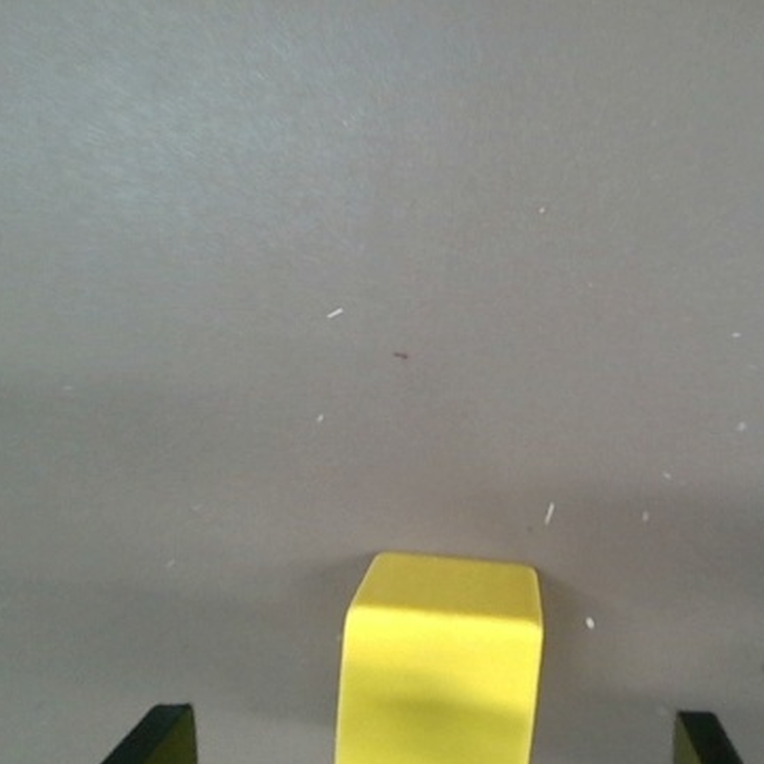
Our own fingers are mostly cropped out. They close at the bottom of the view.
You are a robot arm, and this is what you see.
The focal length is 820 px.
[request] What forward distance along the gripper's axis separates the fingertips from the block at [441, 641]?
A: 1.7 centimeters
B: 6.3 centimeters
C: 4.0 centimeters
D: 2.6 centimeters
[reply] C: 4.0 centimeters
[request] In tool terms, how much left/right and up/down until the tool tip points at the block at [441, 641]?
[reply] 0.2 centimeters left, 0.4 centimeters up
